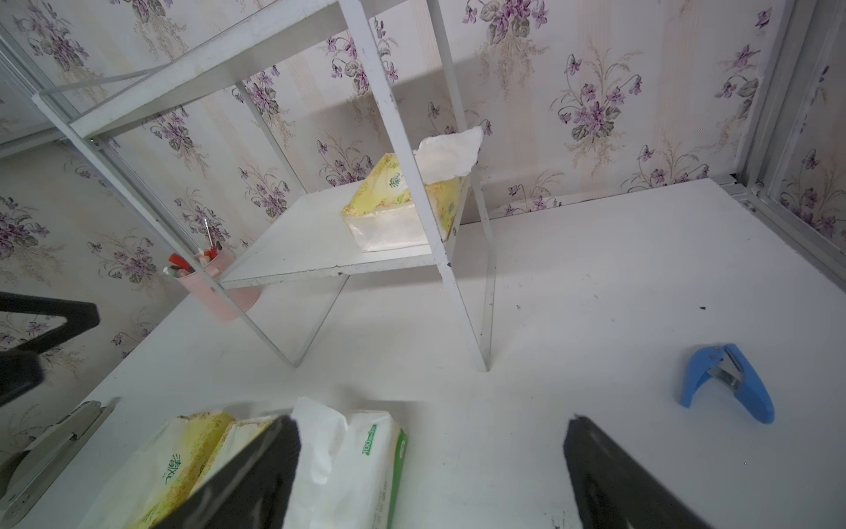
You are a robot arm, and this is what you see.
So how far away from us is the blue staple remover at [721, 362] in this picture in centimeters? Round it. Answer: approximately 25 cm
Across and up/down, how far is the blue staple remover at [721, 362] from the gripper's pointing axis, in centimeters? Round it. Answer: right: 25 cm, down: 9 cm
